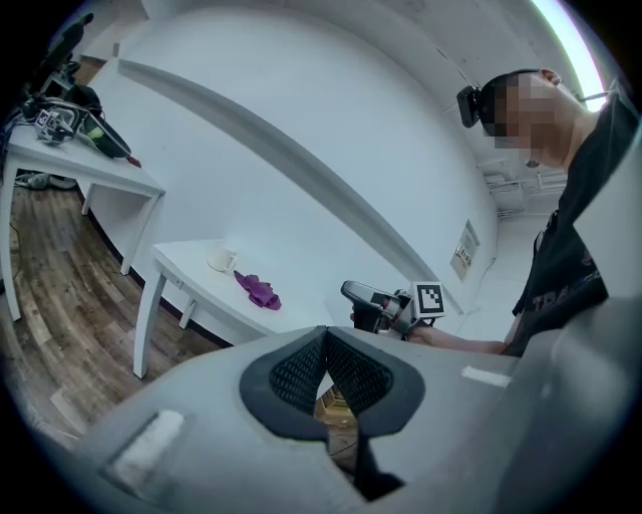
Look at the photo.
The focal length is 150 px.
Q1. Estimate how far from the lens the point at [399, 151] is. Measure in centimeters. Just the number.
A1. 92.0

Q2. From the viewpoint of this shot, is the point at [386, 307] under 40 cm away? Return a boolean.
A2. true

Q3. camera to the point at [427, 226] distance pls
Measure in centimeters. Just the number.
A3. 103.5

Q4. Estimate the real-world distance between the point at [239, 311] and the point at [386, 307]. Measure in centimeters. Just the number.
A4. 37.4

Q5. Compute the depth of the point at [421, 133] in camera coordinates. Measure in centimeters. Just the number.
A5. 95.4

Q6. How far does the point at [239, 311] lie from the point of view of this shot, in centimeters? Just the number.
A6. 37.7

